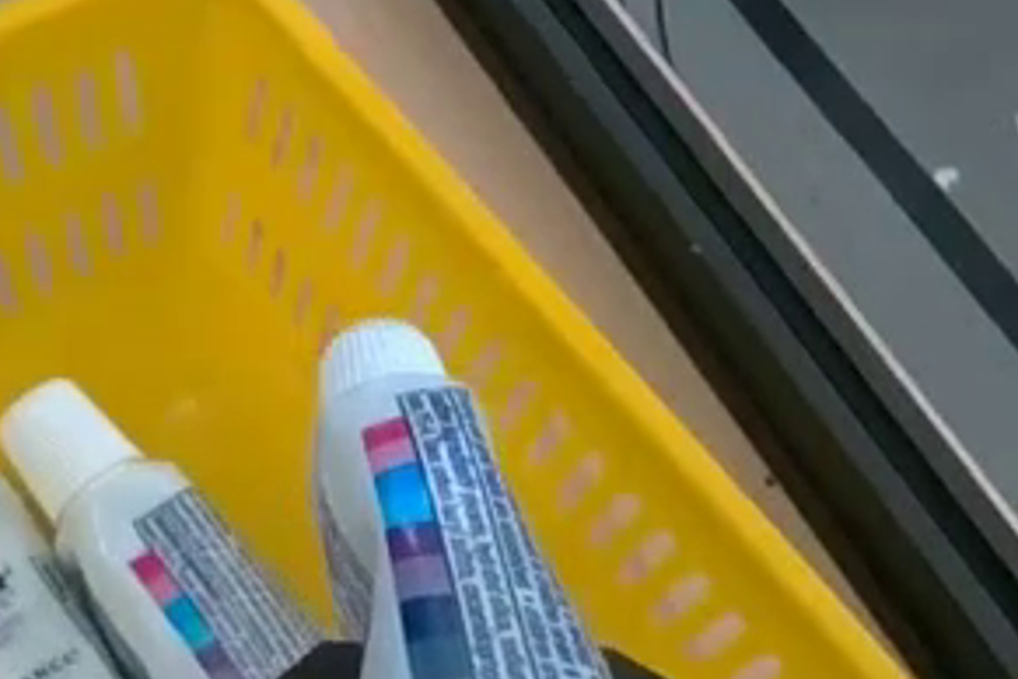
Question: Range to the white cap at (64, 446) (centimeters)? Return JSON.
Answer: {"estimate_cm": 17.1}

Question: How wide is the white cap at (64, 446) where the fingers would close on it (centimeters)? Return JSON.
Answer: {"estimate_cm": 1.6}

